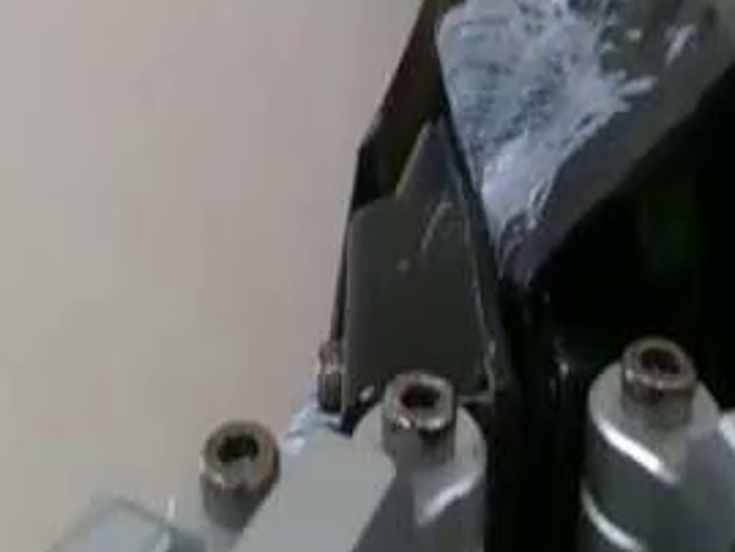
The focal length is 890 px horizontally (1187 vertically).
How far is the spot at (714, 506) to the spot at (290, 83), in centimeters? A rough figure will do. Close to 24 centimeters.
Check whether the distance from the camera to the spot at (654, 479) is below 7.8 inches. yes
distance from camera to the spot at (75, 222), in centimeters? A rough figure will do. Maybe 37 centimeters.
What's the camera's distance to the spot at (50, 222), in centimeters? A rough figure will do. Looks like 38 centimeters.
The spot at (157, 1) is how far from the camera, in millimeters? It's about 325 millimeters away.
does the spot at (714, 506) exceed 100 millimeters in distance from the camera no
